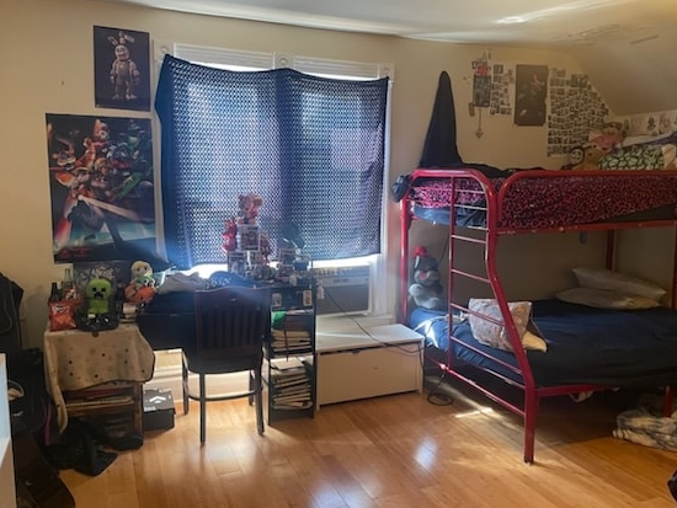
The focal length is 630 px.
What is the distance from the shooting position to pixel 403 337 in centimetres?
394

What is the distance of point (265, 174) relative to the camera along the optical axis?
12.7 feet

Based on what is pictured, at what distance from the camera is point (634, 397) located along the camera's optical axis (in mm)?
3810

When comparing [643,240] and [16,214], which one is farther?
[643,240]

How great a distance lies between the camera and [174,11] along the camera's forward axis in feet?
11.7

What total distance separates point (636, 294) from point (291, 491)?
2.87 metres

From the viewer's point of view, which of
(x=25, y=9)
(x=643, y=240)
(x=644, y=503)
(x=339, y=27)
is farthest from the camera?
(x=643, y=240)

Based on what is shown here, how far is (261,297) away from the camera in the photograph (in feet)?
10.9

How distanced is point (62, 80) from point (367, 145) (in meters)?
1.84

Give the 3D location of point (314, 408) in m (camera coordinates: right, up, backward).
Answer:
(-0.14, -0.91, -3.65)

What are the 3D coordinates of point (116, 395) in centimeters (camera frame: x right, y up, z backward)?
(-115, -73, -322)

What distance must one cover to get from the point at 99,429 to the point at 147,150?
60.9 inches

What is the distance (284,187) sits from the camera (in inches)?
153

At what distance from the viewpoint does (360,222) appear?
416 centimetres

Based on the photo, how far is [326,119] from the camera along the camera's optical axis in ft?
13.0

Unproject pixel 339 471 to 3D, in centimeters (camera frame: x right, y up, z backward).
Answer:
(0, -105, -299)

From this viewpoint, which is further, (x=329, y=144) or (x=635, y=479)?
(x=329, y=144)

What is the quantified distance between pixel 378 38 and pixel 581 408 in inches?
104

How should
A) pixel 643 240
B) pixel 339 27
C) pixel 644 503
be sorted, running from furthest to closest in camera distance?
pixel 643 240, pixel 339 27, pixel 644 503

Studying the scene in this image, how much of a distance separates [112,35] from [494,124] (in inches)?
101

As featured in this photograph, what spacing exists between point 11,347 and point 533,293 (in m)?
3.48

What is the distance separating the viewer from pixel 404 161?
4.28 m
